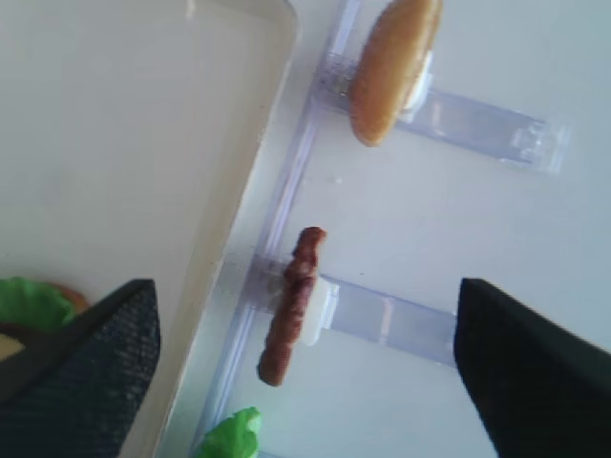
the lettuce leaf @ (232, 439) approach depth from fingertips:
10.8 centimetres
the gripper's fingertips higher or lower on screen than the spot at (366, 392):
Higher
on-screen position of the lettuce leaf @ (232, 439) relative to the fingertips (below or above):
Below
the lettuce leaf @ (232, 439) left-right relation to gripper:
Left
